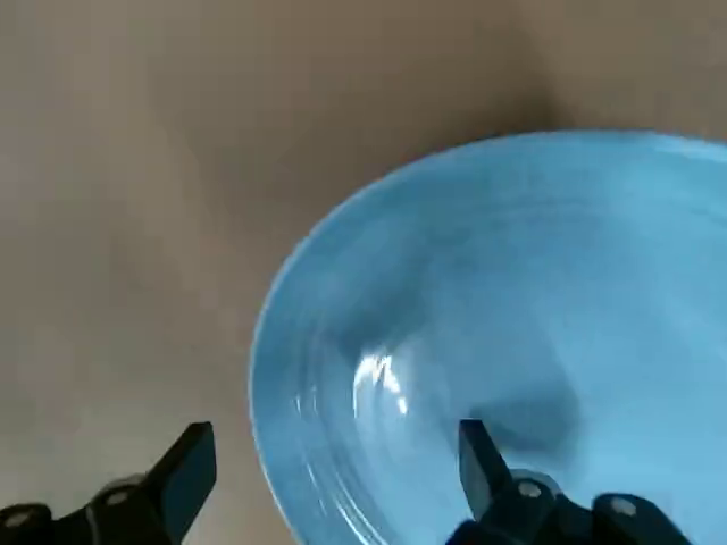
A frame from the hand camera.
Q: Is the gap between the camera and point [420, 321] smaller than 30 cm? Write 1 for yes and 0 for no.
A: 1
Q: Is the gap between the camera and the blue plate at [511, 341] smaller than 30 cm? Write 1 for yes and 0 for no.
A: 1
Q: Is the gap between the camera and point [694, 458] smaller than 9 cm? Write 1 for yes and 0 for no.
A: 0
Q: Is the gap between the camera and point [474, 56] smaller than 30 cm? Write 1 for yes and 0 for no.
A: 1
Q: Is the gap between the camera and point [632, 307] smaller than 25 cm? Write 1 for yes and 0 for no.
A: 1
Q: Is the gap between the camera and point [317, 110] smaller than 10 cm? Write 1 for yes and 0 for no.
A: 0
